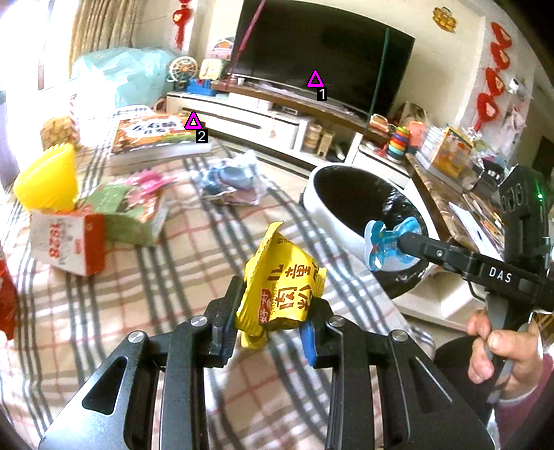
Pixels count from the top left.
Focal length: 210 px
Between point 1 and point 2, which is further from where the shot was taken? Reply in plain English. Comparing point 1 and point 2, the more distant object is point 1.
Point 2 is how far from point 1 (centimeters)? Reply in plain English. Measured point to point, point 1 and point 2 are 121.6 centimetres apart.
